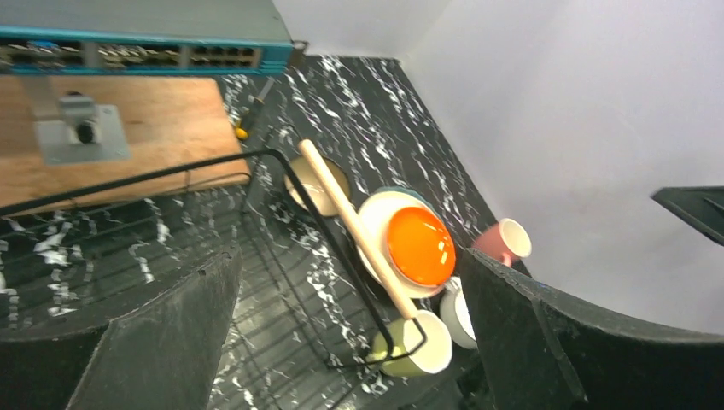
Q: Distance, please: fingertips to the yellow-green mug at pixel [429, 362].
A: roughly 41.4 centimeters
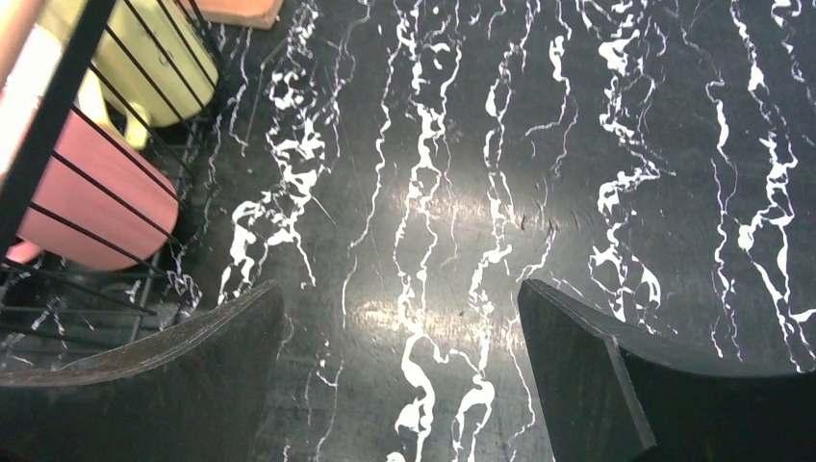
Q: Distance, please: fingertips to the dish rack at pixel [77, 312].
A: roughly 28.6 centimeters
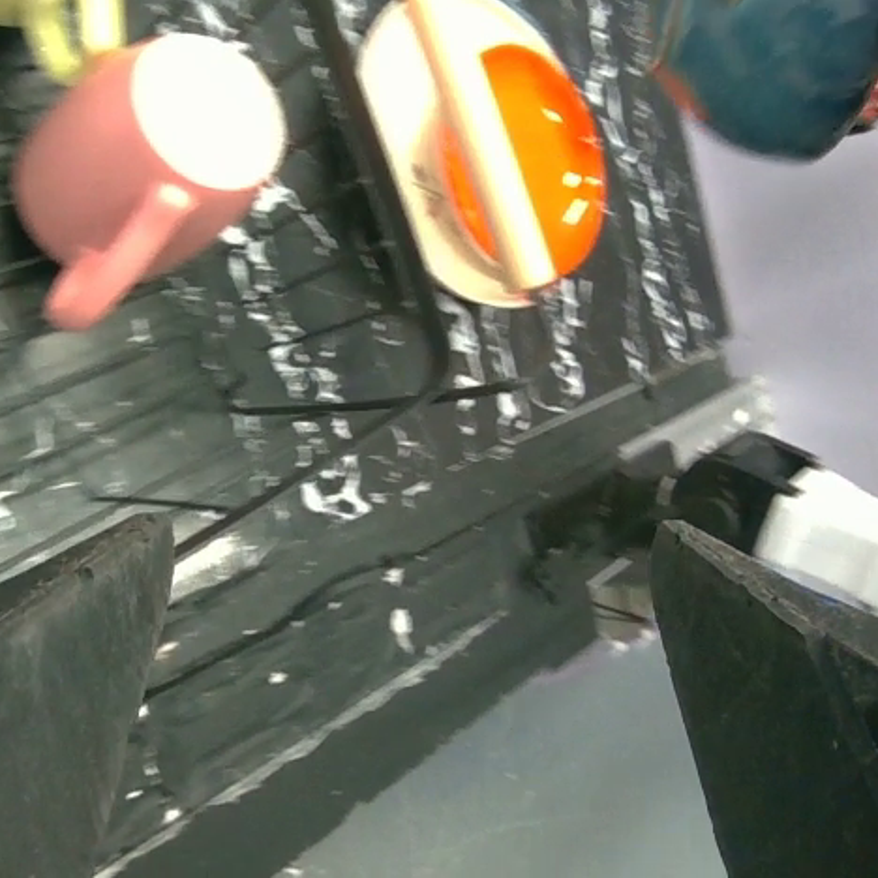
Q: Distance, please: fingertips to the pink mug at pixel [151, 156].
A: roughly 19.5 centimeters
